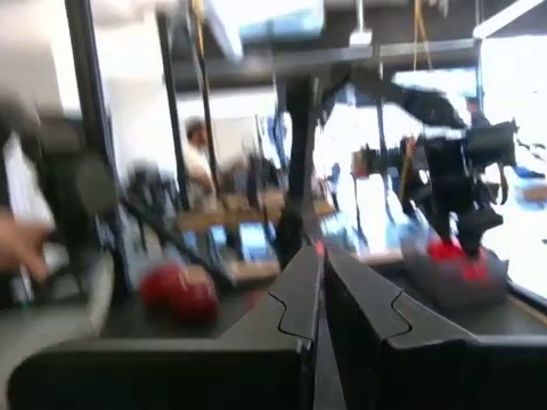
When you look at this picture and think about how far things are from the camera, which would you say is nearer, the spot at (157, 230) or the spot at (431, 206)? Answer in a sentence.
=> Looking at the spot at (157, 230) and the spot at (431, 206), what sits nearer the lens is the spot at (431, 206).
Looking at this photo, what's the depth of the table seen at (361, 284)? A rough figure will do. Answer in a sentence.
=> The photo places the table seen at (361, 284) at a depth of 78 mm.
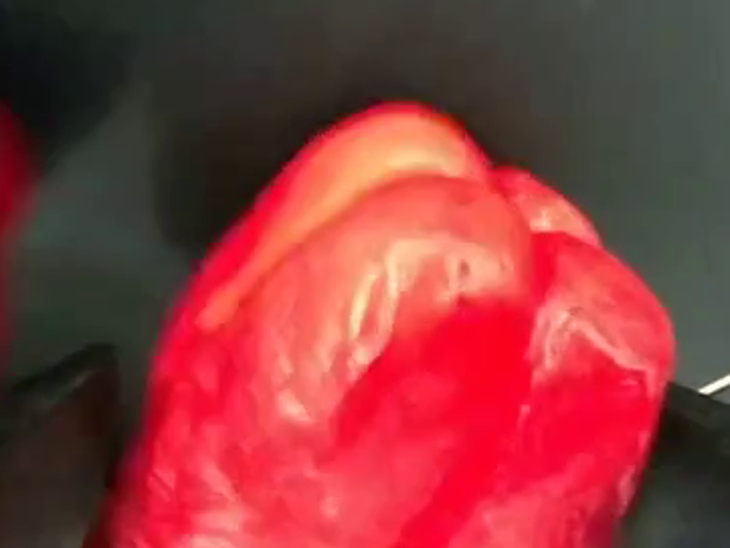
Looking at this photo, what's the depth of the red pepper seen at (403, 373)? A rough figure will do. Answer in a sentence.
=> The photo places the red pepper seen at (403, 373) at a depth of 69 mm.
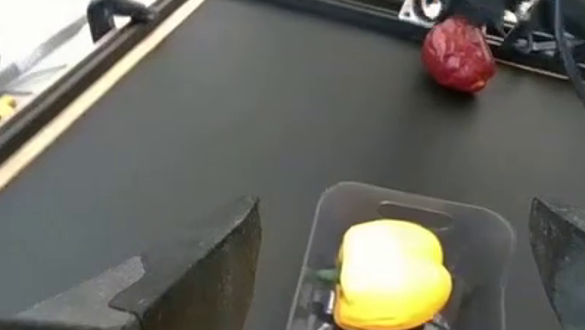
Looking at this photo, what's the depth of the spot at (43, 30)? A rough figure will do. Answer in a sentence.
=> The photo places the spot at (43, 30) at a depth of 2070 mm.
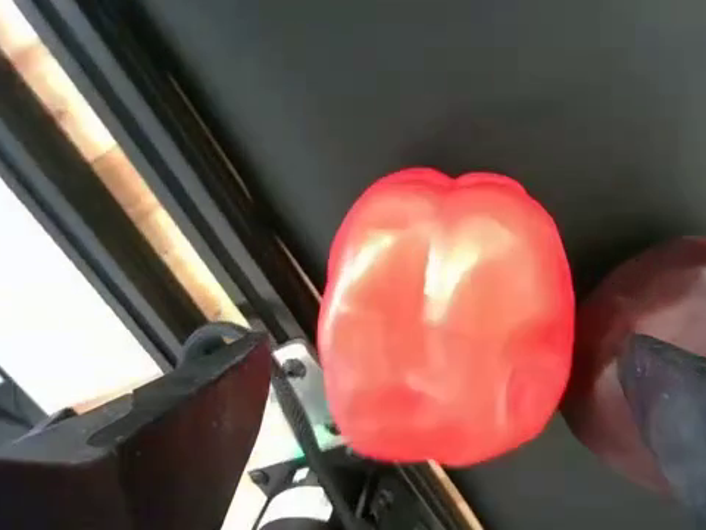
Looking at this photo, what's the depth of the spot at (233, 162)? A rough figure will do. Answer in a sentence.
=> The photo places the spot at (233, 162) at a depth of 198 mm.
